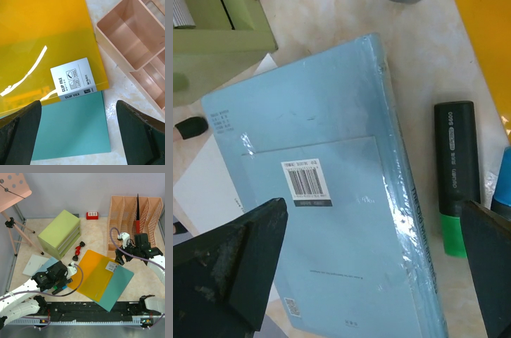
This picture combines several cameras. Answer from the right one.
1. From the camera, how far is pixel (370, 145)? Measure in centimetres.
16.3 centimetres or so.
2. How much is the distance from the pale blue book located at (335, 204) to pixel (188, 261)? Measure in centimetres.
My estimate is 11.9 centimetres.
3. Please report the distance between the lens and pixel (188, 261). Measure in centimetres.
Close to 7.8 centimetres.
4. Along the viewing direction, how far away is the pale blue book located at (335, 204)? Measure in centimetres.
I'd estimate 19.3 centimetres.
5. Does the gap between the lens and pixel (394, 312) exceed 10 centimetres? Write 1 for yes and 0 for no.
1
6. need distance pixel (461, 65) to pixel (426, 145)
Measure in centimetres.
The distance is about 5.6 centimetres.
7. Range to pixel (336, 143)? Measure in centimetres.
17.6 centimetres from the camera.
